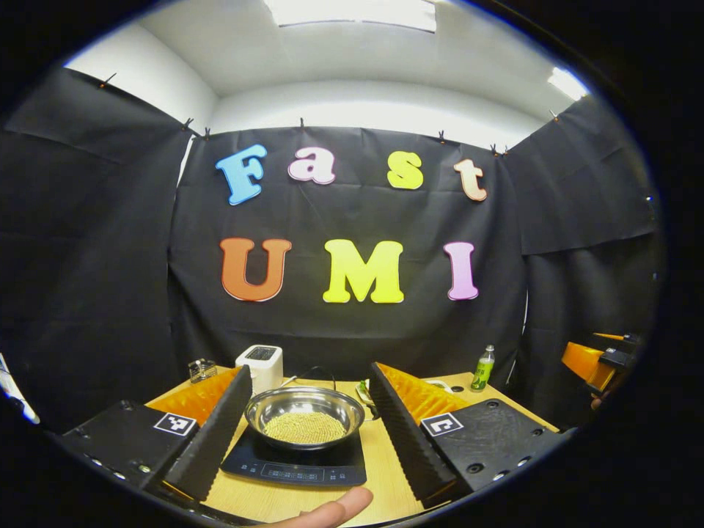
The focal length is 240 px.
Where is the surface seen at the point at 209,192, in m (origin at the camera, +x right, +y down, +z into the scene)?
(-0.686, -0.409, 0.947)

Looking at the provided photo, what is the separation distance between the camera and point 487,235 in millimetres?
1066

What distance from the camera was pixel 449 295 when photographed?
98.7cm

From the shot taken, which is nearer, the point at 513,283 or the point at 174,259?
the point at 174,259

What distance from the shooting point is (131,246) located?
62.5 cm

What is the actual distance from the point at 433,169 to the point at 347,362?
1186 millimetres

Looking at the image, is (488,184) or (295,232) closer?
(295,232)

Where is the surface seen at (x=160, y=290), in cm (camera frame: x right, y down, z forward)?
(-81.8, 13.2, 76.1)

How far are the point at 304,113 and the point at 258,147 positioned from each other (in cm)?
89.7

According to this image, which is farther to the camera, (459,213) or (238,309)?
(459,213)

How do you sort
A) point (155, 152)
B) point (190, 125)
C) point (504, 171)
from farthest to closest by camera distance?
1. point (504, 171)
2. point (190, 125)
3. point (155, 152)

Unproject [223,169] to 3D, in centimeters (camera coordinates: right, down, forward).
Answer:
(-64.0, -56.0, 98.0)

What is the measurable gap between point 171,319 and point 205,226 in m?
0.515

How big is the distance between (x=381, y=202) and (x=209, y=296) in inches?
36.14

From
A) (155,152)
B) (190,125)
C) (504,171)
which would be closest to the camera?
(155,152)

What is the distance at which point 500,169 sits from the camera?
1188 millimetres

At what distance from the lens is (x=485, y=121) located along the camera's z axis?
4.780ft

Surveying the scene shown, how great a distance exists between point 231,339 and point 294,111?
1.967 meters

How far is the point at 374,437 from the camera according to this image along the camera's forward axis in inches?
16.90

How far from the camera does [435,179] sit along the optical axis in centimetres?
113.5

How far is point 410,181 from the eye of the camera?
111.4cm

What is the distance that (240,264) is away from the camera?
0.912 metres

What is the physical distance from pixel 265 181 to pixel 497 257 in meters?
1.242
